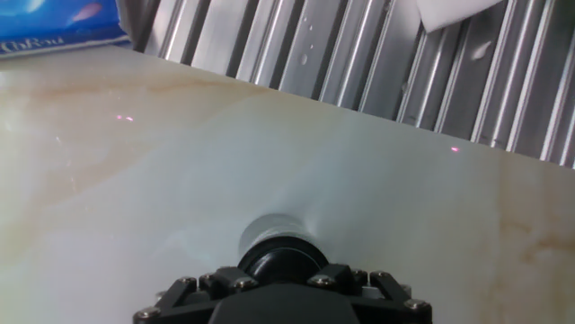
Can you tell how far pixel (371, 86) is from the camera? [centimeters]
approximately 38.5 centimeters
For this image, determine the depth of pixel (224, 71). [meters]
approximately 0.364 meters
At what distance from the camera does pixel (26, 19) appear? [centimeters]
approximately 29.4 centimeters
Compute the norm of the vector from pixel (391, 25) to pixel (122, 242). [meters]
approximately 0.313 meters
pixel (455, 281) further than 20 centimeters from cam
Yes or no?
yes
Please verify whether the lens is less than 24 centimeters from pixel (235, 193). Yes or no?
no
